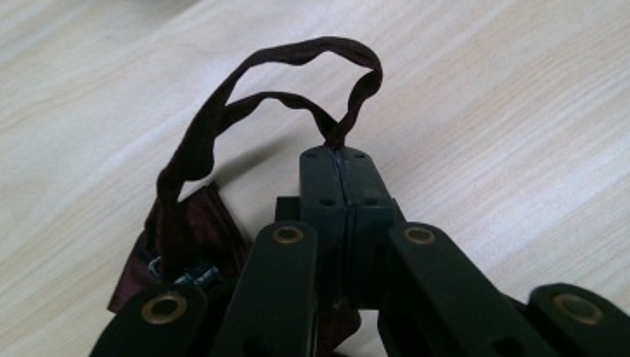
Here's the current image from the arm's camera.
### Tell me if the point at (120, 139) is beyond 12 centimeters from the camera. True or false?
true

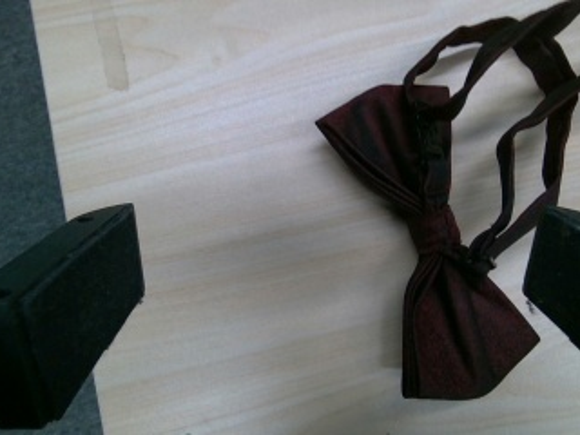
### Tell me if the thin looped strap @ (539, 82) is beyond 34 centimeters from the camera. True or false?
false

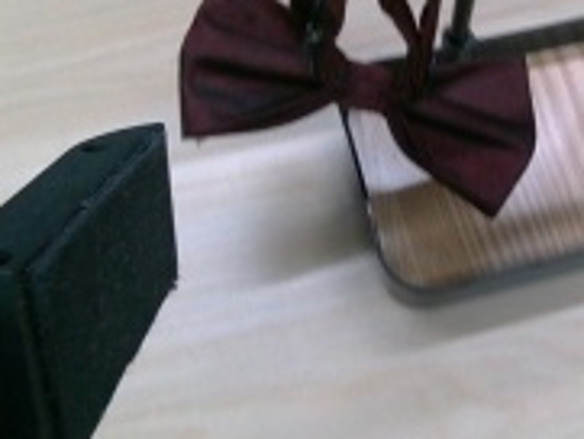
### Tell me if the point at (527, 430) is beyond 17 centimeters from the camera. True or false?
true

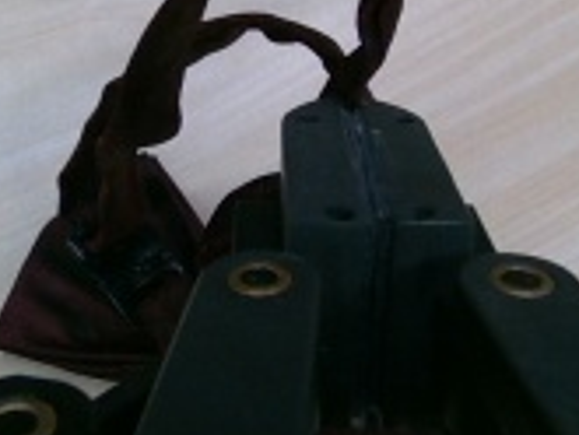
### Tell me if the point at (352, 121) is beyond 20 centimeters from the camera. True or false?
false

